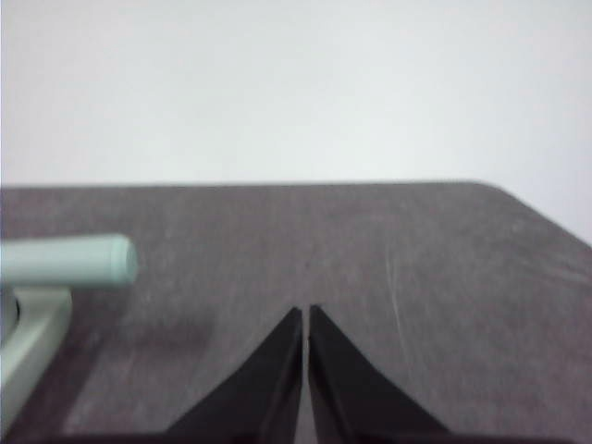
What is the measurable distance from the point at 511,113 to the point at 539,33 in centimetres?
13.1

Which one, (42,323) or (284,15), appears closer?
(42,323)

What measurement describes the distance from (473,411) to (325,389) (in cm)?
26.1

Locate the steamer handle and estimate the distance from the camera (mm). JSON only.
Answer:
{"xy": [70, 260], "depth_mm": 246}

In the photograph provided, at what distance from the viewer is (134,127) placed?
0.682 metres

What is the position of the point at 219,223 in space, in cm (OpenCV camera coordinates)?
(-11.7, 0.4, 58.4)

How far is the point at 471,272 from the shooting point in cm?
47.9

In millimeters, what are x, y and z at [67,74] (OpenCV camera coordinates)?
(-361, -224, 642)

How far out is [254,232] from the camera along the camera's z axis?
1.831ft

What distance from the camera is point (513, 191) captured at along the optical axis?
797 mm

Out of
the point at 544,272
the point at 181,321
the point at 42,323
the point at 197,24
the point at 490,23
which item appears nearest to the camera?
the point at 42,323

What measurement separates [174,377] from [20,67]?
0.574m

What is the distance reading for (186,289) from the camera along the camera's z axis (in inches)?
16.92

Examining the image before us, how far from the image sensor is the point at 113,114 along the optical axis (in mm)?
671

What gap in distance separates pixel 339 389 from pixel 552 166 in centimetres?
85.5

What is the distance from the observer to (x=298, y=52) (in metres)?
0.665

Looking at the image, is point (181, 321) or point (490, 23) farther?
point (490, 23)

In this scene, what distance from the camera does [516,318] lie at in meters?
0.400
